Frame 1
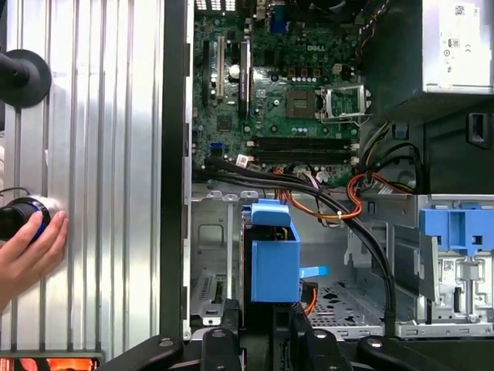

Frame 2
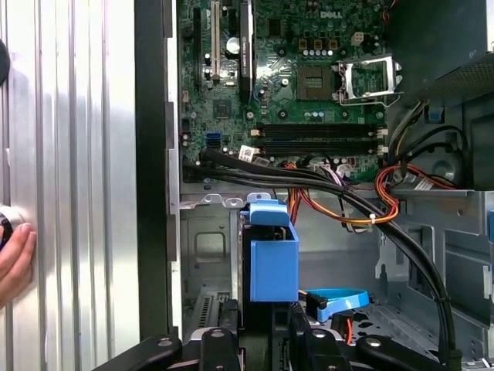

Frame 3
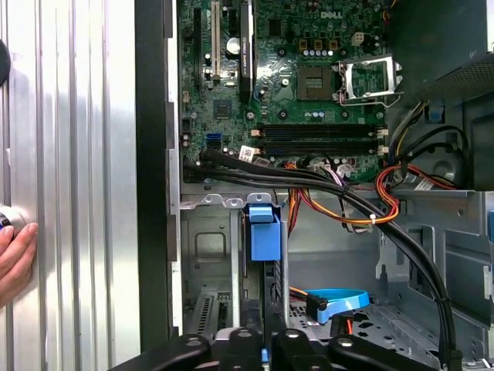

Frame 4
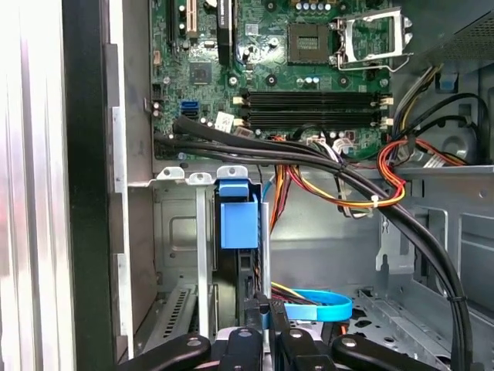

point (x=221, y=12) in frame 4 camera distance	23.6 centimetres
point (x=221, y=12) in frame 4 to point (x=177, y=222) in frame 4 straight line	20.2 centimetres
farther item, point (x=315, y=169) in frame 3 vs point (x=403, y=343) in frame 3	Point (x=315, y=169) in frame 3
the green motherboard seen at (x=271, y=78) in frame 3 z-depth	36.1 centimetres
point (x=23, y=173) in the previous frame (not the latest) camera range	36.4 centimetres
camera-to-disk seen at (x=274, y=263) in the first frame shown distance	12.0 centimetres
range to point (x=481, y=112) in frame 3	35.5 centimetres
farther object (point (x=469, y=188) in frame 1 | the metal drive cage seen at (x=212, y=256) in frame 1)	The metal drive cage seen at (x=212, y=256) in frame 1
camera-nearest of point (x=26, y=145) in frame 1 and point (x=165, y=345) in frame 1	Point (x=165, y=345) in frame 1
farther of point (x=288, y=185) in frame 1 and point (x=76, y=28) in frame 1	Point (x=76, y=28) in frame 1
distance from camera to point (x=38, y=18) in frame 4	31.0 centimetres
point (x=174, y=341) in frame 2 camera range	10.3 centimetres
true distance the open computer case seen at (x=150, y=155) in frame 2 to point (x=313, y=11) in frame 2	28.9 centimetres
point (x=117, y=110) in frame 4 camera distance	15.6 centimetres
